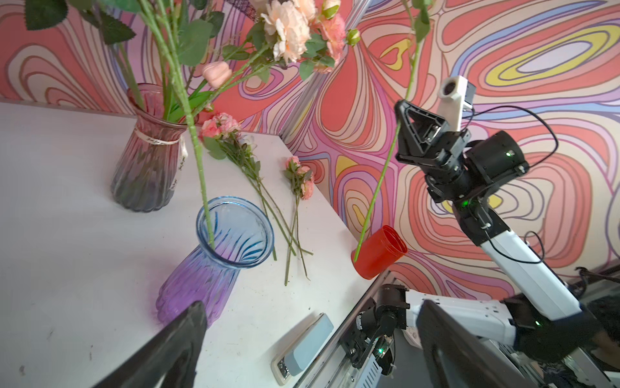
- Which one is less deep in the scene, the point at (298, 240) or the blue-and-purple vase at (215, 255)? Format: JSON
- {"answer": "blue-and-purple vase at (215, 255)"}
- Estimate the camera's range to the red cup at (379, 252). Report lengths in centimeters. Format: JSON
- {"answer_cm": 67.3}
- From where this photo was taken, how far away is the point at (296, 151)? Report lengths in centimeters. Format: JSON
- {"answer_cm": 105.0}
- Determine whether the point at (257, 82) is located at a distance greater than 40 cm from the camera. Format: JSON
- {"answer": true}
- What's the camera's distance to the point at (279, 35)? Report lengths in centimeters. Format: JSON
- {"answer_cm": 31.9}
